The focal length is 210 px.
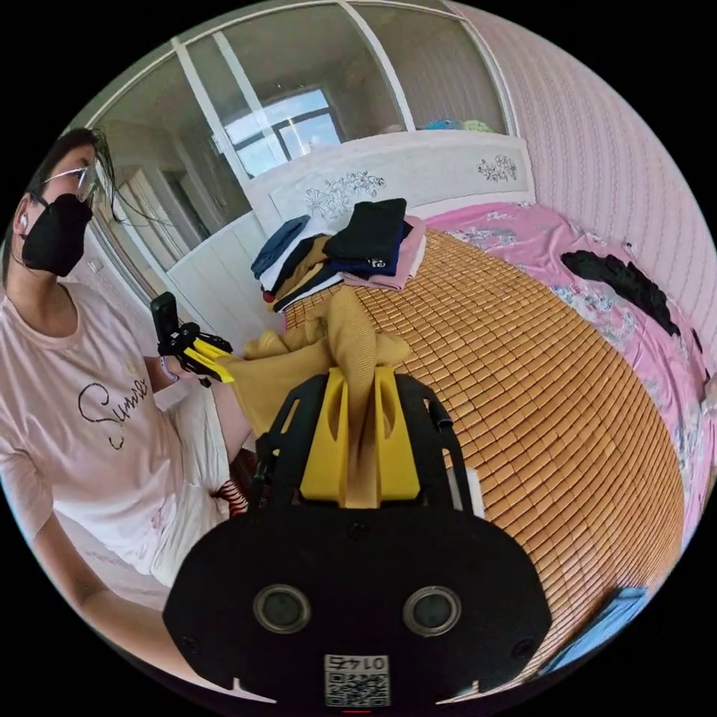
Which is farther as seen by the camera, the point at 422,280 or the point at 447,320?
the point at 422,280

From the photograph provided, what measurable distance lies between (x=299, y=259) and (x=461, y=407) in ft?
2.347

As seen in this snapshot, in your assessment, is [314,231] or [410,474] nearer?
[410,474]

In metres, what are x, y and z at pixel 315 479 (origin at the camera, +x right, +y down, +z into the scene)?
(-0.014, 0.037, 0.061)

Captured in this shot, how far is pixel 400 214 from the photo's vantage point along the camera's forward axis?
65.3cm

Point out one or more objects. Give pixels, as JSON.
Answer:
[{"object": "white headboard", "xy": [418, 168]}, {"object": "sweatshirt", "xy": [351, 343]}, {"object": "black garment", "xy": [620, 284]}, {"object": "person", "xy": [89, 418]}]

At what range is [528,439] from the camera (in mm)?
319

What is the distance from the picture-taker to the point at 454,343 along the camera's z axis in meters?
0.499

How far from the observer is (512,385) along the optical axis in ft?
1.287

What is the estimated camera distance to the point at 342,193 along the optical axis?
2.866ft

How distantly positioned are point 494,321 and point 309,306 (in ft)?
2.158

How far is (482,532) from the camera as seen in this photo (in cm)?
4.0

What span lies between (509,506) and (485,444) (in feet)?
0.424

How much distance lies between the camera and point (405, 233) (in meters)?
0.679

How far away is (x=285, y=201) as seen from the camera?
0.843 metres

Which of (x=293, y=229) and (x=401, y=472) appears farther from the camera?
(x=293, y=229)

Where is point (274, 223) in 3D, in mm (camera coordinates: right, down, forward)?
(-455, -753, 910)

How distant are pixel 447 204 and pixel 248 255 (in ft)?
4.229
